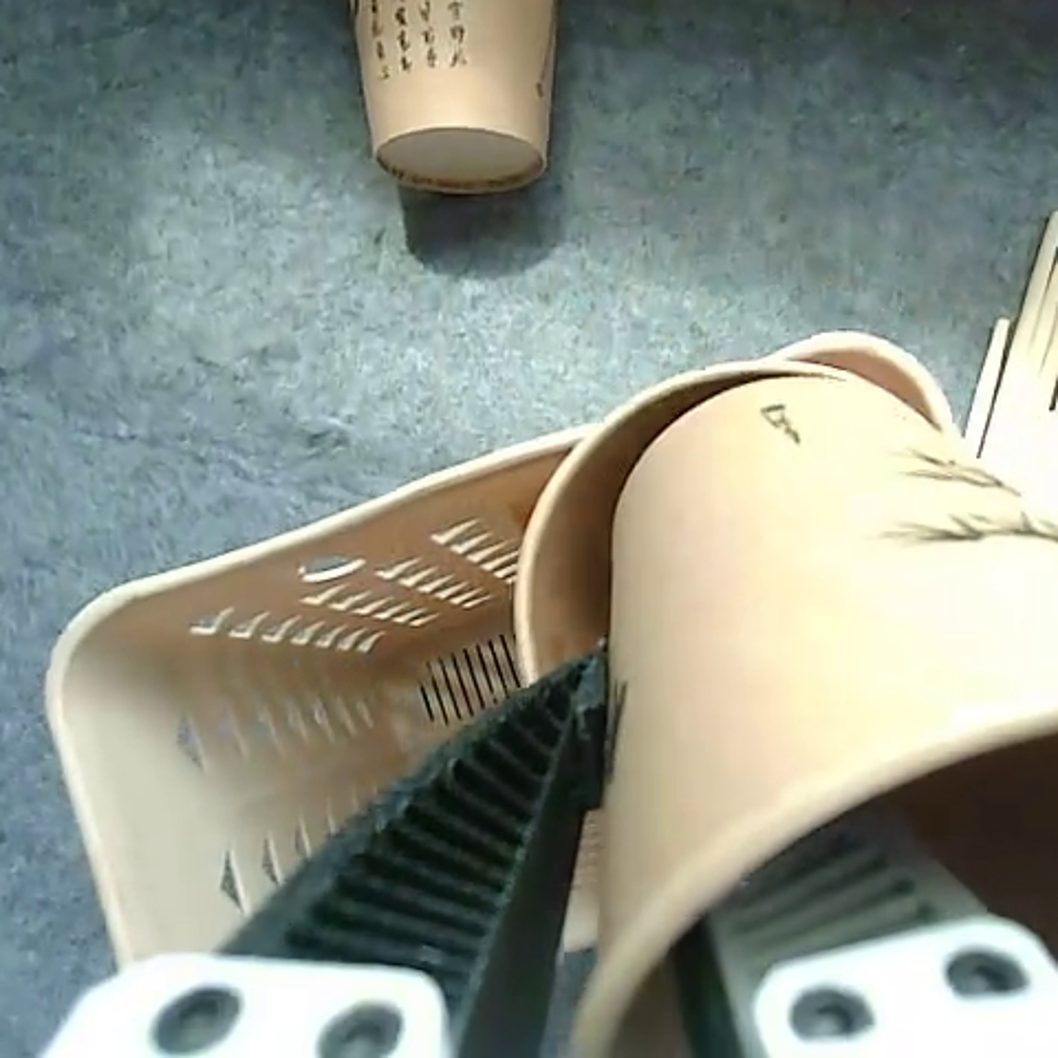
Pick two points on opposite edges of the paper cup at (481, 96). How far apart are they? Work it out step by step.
Actual size: about 5.4 cm
Edge pixels: (366, 96), (549, 96)
Size in pixels = 549 - 366 = 183 px
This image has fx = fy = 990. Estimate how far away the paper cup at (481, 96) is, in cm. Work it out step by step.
Depth = focal length * actual size / size in pixels = 990 * 5.4 / 183 = 29.2 cm
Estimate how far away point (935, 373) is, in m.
0.32
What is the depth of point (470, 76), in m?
0.29
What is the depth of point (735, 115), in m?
0.34
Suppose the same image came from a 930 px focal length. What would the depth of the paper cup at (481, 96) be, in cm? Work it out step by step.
Depth = focal length * actual size / size in pixels = 930 * 5.4 / 183 = 27.4 cm
